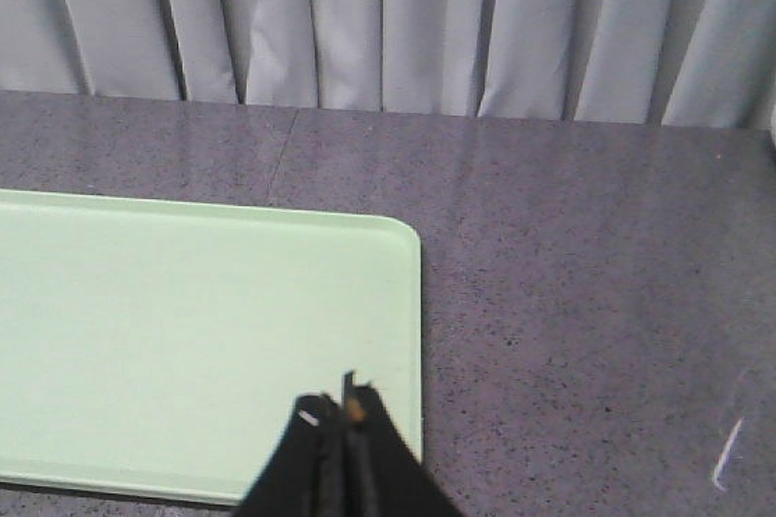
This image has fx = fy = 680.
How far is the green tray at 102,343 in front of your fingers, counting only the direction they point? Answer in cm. About 28.1 cm.
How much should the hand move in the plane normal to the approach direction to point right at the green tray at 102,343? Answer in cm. 14.3 cm to the left, 12.9 cm down.
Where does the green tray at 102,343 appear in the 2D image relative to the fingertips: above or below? Above.
